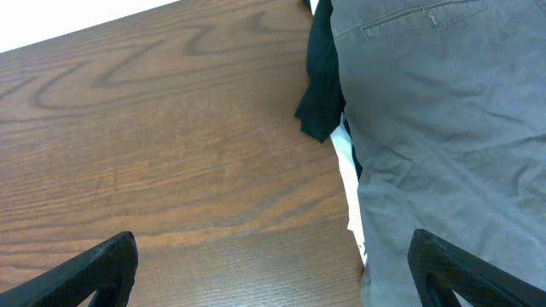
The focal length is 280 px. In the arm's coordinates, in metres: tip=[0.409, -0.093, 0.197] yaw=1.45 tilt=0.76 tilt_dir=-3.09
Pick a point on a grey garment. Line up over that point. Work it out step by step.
Grey garment: pixel (442, 59)
Where the gripper would land: (302, 246)
Error right in the picture: about 0.143 m
Error up in the picture: about 0.173 m
Picture right, in the arm's axes = (cos(yaw), sin(yaw)) = (cos(1.45), sin(1.45)) = (0.121, 0.993)
Picture up, in the arm's axes = (-sin(yaw), cos(yaw)) = (-0.993, 0.121)
Move = error right * picture right + error up * picture up = 0.143 * (0.121, 0.993) + 0.173 * (-0.993, 0.121) = (-0.154, 0.163) m
New position = tip + move = (0.409, -0.093) + (-0.154, 0.163) = (0.255, 0.070) m
Length of the move = sqrt((-0.154)^2 + 0.163^2) = 0.224 m
Already lined up (within 0.02 m)? 0.224 >= 0.02, so no
